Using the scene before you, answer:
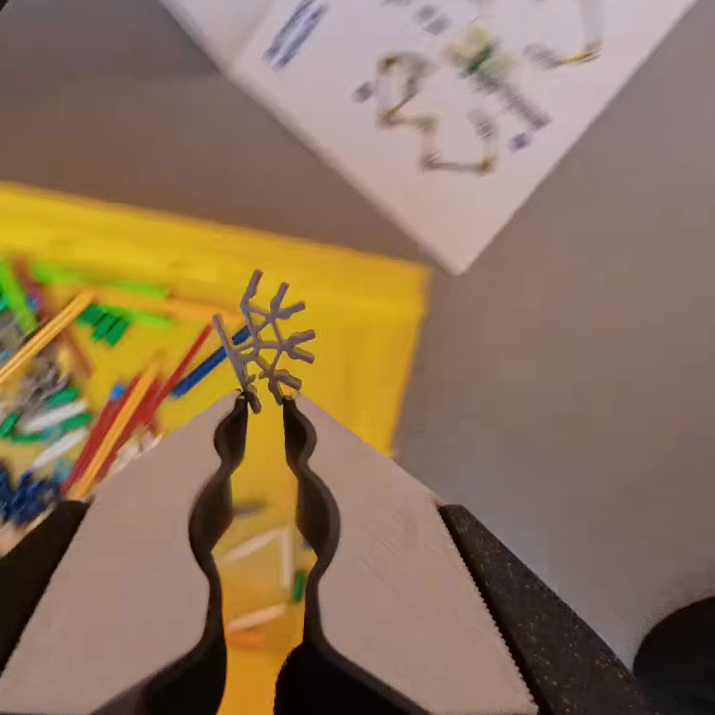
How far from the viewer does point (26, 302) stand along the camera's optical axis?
25.6 centimetres

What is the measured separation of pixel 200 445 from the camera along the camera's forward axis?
10.6cm

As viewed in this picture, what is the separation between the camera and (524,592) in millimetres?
80

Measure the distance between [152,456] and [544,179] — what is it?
25.1 cm

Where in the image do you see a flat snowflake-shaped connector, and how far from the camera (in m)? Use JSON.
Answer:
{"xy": [274, 343], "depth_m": 0.143}

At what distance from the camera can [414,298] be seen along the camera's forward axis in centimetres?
20.8

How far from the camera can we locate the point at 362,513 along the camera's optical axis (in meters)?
0.093

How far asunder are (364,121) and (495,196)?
72mm

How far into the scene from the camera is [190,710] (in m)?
0.062

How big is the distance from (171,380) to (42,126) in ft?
0.438

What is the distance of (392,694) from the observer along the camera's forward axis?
0.200 ft

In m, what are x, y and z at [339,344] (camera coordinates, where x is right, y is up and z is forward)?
(-0.011, 0.004, 0.281)

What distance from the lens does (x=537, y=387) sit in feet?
0.981

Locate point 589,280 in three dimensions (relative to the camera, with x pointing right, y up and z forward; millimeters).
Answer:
(109, 33, 300)
